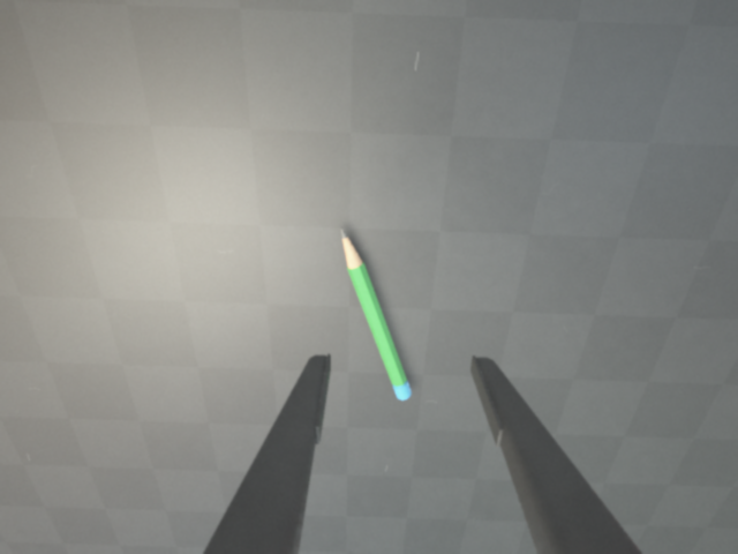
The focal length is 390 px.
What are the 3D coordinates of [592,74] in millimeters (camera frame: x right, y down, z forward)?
(81, -73, 142)

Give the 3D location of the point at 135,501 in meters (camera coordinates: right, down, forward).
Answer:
(-0.147, 0.142, 0.247)

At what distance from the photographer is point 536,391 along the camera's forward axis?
205mm

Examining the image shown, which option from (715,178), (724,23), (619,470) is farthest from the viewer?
(619,470)

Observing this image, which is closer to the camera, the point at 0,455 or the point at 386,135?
the point at 386,135

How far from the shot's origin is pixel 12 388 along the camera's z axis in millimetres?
208

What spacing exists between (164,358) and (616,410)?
9.40 inches

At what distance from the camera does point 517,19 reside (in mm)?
135

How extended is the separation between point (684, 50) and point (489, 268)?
0.102 metres

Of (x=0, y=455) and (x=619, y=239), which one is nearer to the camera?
(x=619, y=239)

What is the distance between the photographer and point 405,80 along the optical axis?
0.143 metres

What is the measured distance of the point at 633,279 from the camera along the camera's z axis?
177 mm

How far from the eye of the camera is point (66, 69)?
0.469 ft

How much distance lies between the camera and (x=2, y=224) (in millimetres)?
169

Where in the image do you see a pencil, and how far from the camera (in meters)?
[375,319], 0.179 meters

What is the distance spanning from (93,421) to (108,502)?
0.070 metres

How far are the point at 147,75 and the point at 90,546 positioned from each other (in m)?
0.307

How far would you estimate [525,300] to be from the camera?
182mm
